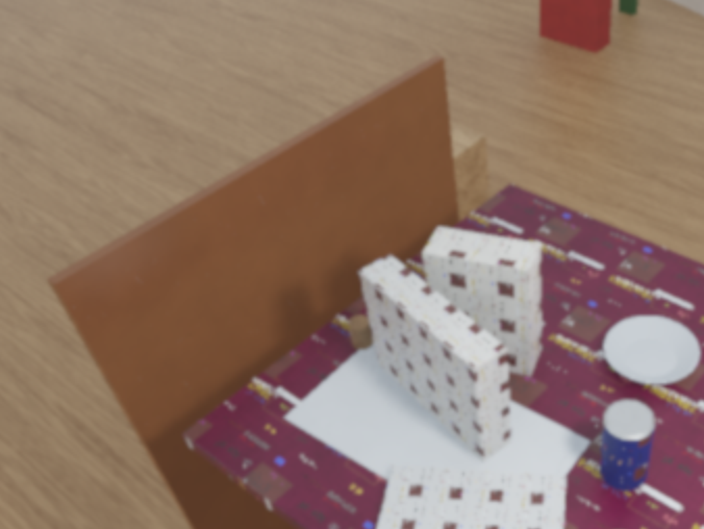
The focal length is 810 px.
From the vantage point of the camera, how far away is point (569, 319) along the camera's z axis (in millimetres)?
1302

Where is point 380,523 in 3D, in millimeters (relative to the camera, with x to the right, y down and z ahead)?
(36, 343, 1055)

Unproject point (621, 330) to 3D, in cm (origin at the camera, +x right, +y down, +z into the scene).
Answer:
(43.0, 10.3, 123.8)

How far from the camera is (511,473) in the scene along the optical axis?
1.07 meters

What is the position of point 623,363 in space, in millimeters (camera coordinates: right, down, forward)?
(421, 152, 1199)

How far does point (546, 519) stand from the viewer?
1.01m

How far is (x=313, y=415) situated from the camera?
1.24 metres

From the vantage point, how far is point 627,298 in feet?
4.32

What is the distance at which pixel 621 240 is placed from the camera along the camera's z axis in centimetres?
143.7

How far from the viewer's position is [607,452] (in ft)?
3.29

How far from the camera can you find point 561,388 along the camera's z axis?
1.19m

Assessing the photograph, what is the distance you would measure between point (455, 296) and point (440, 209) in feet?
2.03

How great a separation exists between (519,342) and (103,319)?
0.62m

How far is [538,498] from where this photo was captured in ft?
3.40
